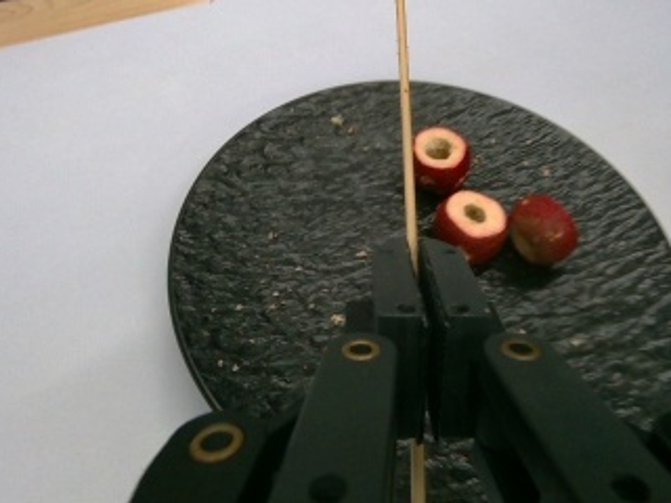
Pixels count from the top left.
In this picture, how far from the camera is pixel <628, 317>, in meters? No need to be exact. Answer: around 0.18 meters
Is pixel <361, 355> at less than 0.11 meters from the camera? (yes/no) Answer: yes
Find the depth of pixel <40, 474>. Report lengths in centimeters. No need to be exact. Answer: around 15 centimeters
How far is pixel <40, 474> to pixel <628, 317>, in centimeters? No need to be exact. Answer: around 22 centimeters
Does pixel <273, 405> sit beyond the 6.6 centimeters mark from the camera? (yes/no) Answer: yes
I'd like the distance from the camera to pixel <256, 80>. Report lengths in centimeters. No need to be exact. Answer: around 27 centimeters
